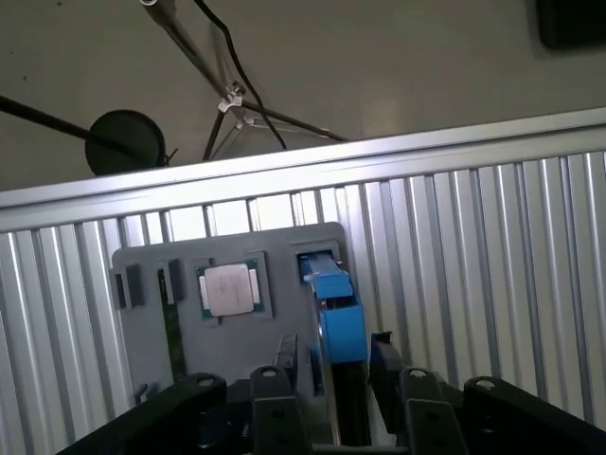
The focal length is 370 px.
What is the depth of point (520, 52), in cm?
112.6
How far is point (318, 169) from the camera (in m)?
0.330
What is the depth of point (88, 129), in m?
1.144
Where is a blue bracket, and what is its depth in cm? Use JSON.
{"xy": [342, 317], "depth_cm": 17.4}
